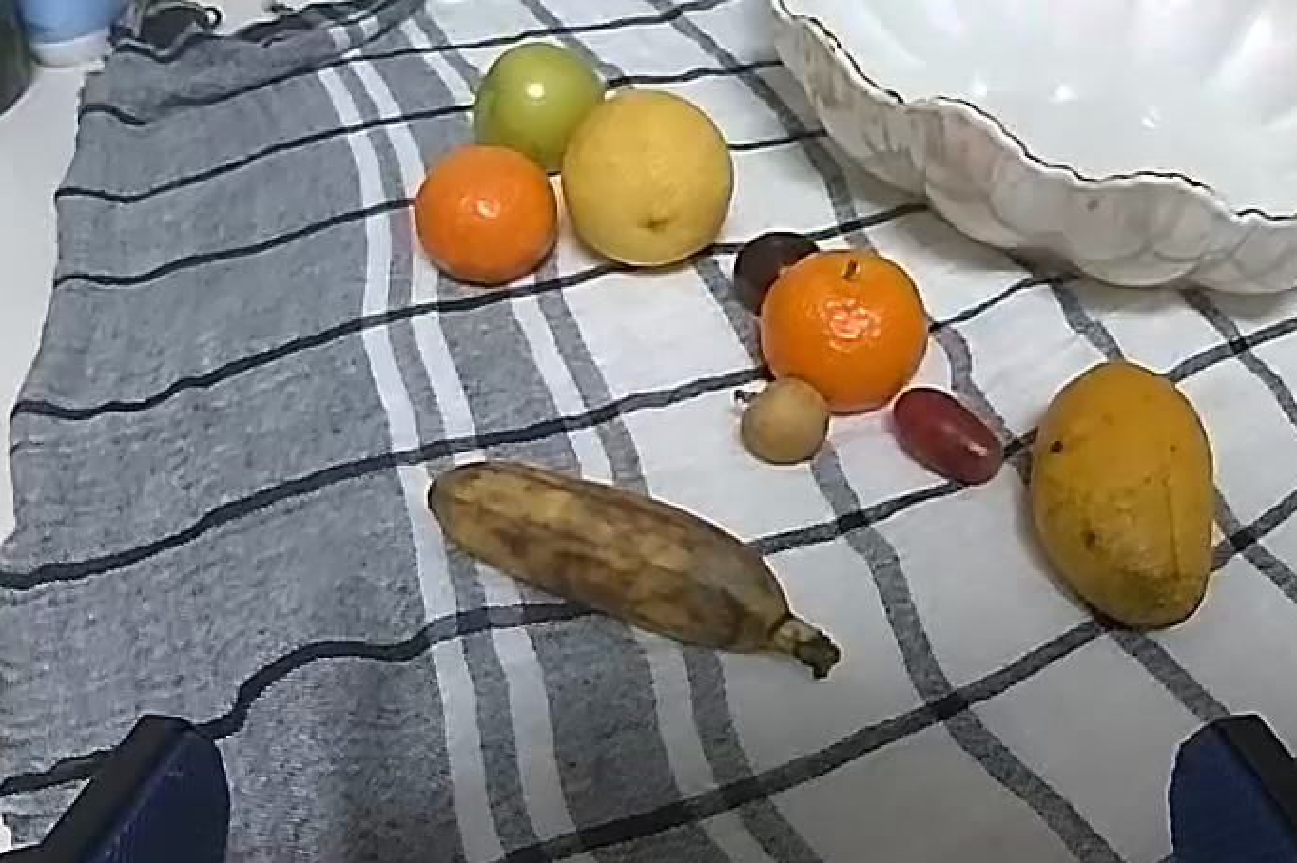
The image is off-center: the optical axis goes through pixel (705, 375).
### Please state where the mango is relative to the camera as three numbers (x, y, z) in cm, using axes x right, y down, z forward.
(10.5, 1.4, 27.9)

### Give the green apple's coordinates in the camera frame, in cm, with axes x right, y down, z forward.
(-5.5, -10.4, 39.2)

